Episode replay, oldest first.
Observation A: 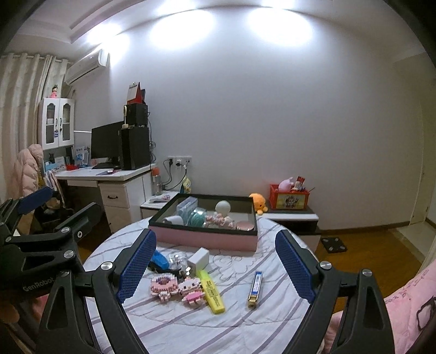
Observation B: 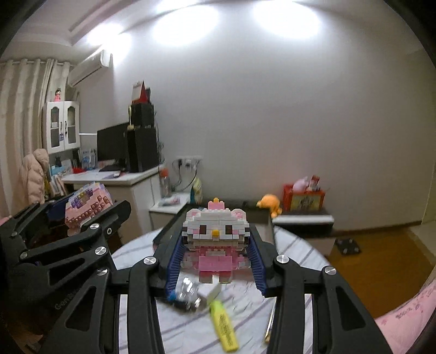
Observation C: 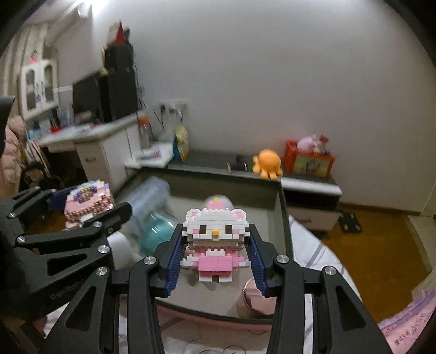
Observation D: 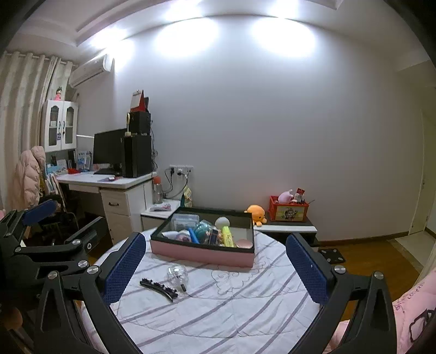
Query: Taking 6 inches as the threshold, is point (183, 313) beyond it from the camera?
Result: Yes
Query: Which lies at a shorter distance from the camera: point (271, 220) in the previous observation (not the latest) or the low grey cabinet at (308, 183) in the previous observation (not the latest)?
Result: point (271, 220) in the previous observation (not the latest)
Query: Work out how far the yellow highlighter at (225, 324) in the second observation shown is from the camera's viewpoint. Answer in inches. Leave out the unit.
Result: 8
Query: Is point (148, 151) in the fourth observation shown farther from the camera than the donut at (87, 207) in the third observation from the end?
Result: Yes
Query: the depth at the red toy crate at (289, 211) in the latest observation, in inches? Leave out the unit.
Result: 51
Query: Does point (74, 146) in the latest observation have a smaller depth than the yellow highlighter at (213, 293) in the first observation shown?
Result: No
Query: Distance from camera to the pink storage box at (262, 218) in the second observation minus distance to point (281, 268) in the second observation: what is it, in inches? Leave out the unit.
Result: 18
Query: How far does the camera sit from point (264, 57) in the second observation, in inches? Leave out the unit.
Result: 43
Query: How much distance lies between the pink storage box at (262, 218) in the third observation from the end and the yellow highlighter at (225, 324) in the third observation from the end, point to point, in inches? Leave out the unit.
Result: 14
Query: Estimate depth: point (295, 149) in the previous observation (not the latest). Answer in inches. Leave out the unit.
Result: 40
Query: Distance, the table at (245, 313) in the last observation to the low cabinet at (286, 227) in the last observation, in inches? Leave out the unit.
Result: 43
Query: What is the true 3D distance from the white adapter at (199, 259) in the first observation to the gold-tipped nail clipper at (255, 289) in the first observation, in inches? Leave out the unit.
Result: 5
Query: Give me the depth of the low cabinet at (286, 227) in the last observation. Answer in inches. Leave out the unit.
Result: 47
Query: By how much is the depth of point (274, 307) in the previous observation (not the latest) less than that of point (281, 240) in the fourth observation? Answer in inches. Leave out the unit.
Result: 42
